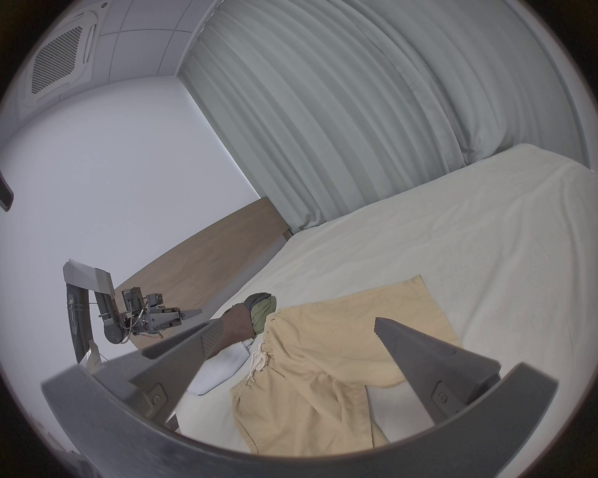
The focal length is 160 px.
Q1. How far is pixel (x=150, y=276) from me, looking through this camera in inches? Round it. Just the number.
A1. 29

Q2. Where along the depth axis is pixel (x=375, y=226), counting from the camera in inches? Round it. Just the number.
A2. 29

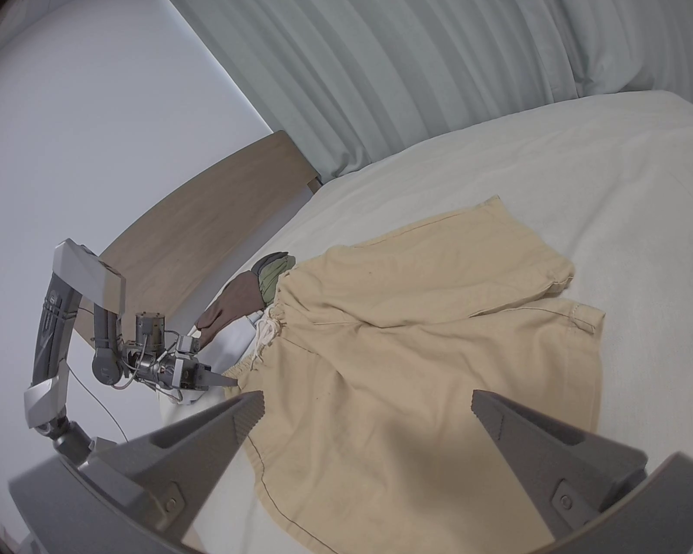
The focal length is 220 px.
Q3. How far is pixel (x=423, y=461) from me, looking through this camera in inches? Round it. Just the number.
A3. 5

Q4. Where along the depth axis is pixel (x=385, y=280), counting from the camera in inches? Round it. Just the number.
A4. 13

